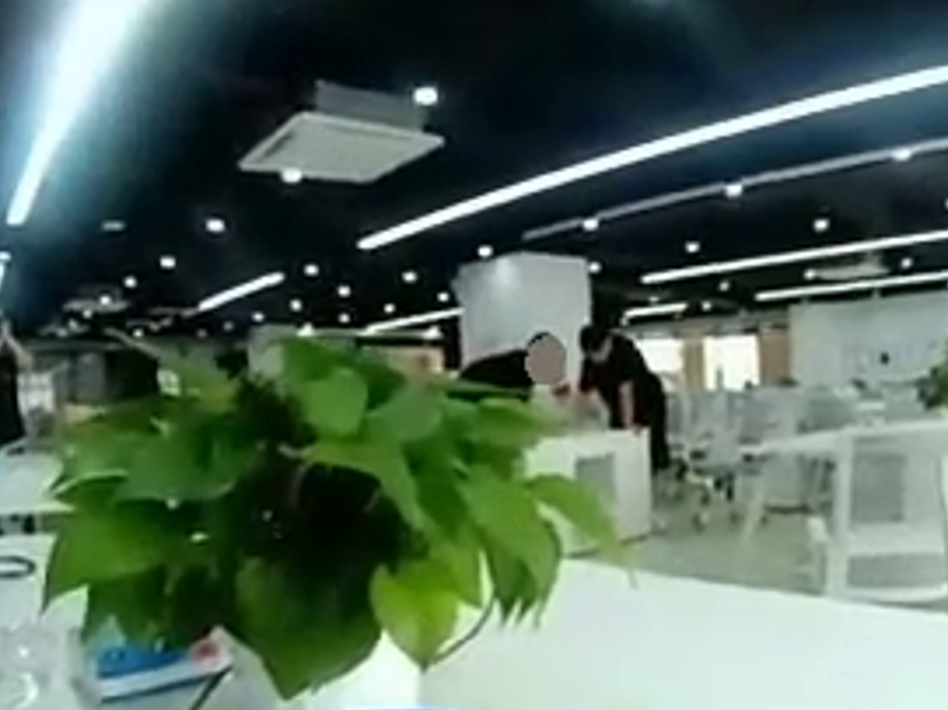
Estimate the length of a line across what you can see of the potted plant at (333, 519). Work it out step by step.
Real span ≈ 21.7 cm
Opposite edges: (281, 693), (382, 361)
Span in the image = √((382 - 281)² + (693 - 361)²) = 347 px
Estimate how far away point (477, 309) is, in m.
5.54
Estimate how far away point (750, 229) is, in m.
5.23
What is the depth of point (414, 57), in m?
3.34
